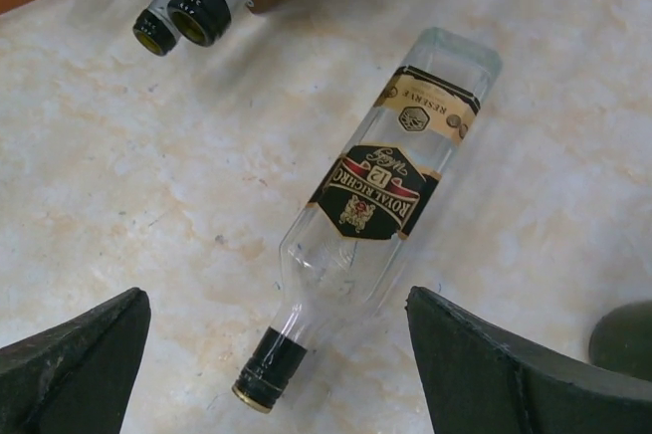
1. Suppose the black cap at 197,21 and the bottle at 340,251 swapped positions. From the camera's view, which side of the black cap at 197,21 would the bottle at 340,251 sit on, left or right?
Left.
2. Which edge of the photo, left or right, is the black cap at 197,21 nearer to?
Left.
3. If the robot must leave behind whichever item appears nearer the top of the photo, which of the bottle at 340,251 or the black cap at 197,21 does it take?
The bottle.
